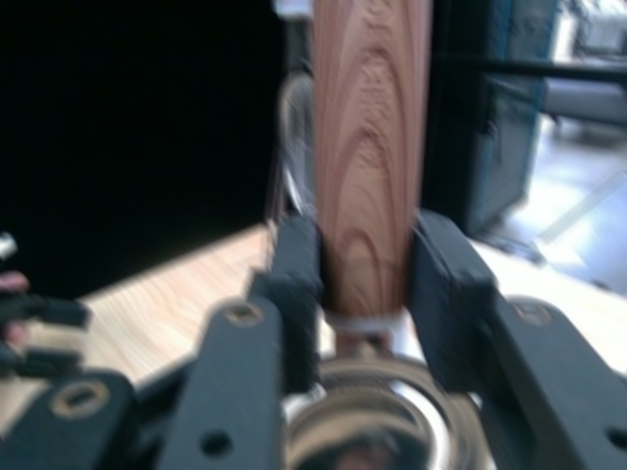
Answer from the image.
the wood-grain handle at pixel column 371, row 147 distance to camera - 8.5 centimeters
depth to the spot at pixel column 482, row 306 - 7.4 centimeters
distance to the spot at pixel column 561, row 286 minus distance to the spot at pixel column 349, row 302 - 37.7 centimeters
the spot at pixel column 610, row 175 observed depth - 239.9 centimeters
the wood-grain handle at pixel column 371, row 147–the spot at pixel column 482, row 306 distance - 3.7 centimeters
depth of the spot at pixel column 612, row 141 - 290.7 centimeters
